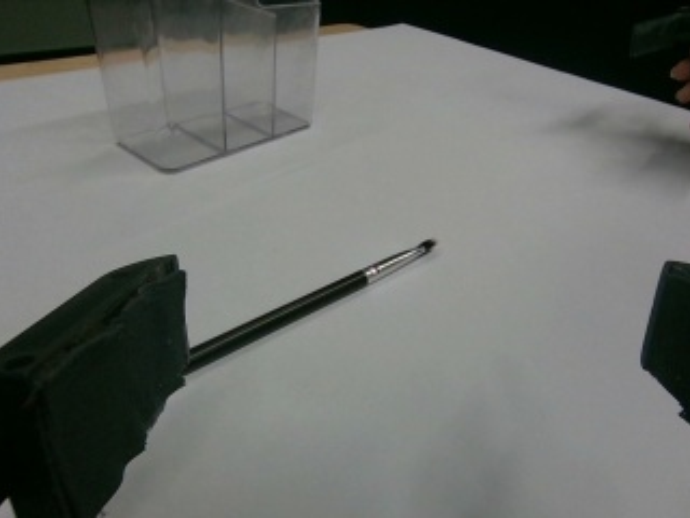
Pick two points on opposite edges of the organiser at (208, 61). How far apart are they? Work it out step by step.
Physical size ≈ 13.2 cm
Edges: (104, 85), (313, 85)
Apparent size = 313 - 104 = 209 px
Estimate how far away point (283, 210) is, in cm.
26.3
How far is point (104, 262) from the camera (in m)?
0.208
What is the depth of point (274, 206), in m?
0.264
